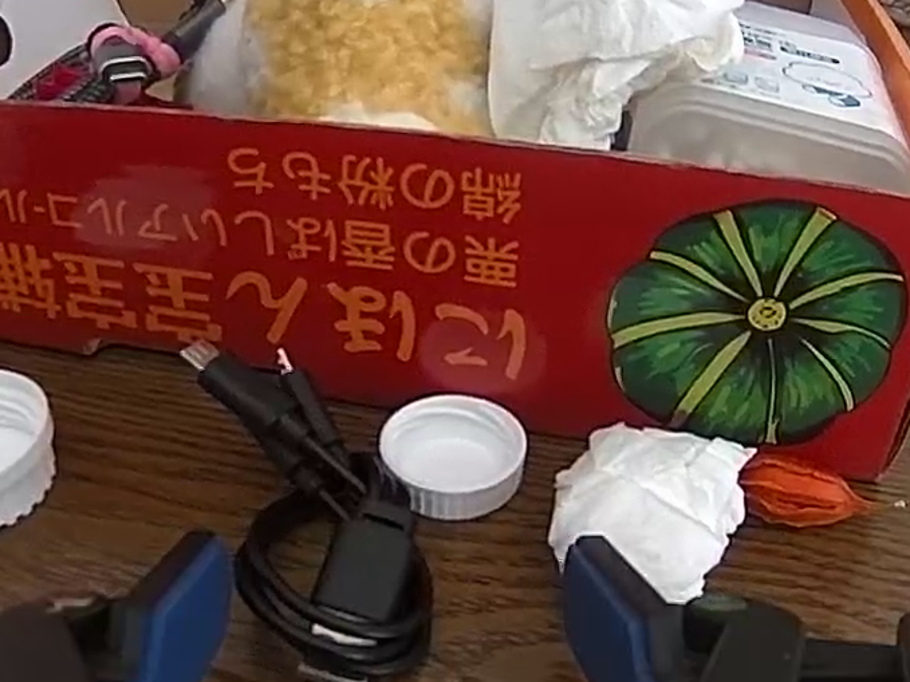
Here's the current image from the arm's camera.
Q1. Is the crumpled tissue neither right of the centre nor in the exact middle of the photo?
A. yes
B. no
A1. B.

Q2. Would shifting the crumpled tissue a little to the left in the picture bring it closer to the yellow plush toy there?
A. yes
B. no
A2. A.

